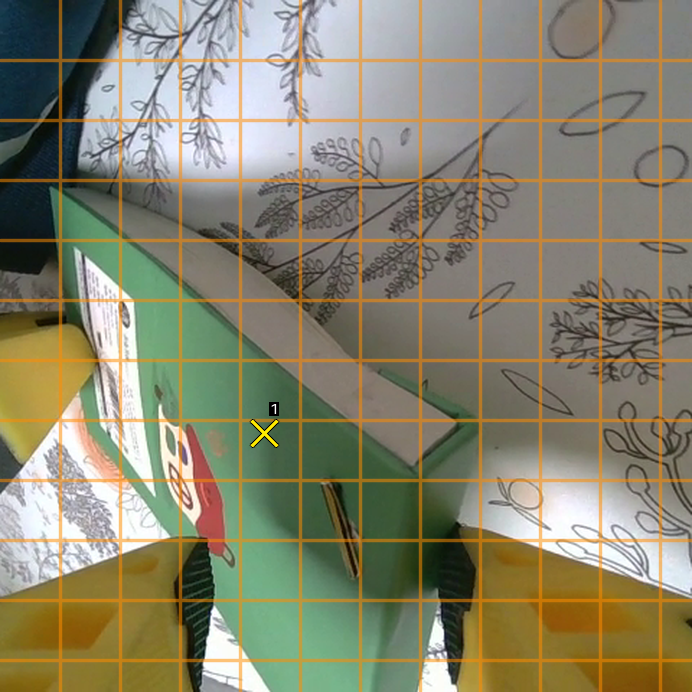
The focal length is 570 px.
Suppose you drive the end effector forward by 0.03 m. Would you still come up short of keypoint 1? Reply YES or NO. NO.
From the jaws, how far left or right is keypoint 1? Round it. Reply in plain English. To line the gripper up with keypoint 1, it needs to move 0.01 m to the left.
